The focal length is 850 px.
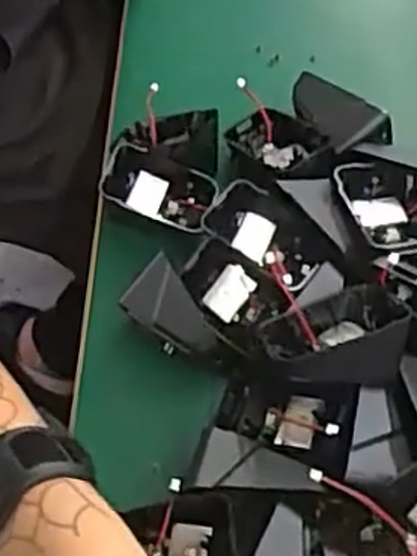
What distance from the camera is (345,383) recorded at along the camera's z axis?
1.464 feet

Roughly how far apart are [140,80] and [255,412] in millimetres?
295

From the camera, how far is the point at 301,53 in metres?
0.616

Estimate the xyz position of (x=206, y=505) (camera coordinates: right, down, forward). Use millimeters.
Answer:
(-2, 108, 419)

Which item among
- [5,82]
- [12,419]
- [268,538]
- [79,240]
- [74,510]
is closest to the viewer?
[74,510]

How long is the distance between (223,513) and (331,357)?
9.0 cm

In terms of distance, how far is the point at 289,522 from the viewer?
0.408 m

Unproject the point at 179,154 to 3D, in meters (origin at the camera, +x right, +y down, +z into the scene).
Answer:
(-0.018, -0.078, 0.533)

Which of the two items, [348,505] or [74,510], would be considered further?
[348,505]

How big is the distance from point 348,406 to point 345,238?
0.102 meters

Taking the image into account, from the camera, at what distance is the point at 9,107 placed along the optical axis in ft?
2.107

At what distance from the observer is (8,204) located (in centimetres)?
70.6

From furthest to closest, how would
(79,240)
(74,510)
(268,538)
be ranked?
(79,240) → (268,538) → (74,510)

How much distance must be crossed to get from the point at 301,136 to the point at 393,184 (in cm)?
6.7

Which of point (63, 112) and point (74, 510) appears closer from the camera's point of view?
point (74, 510)

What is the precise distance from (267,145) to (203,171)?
50 mm

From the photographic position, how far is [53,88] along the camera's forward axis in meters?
0.651

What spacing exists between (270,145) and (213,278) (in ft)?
0.388

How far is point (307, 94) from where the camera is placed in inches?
21.93

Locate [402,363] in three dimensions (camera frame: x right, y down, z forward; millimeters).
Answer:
(98, 43, 449)

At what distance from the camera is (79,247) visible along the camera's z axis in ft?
2.417

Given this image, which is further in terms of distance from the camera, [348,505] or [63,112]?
[63,112]

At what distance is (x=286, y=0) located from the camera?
0.657m
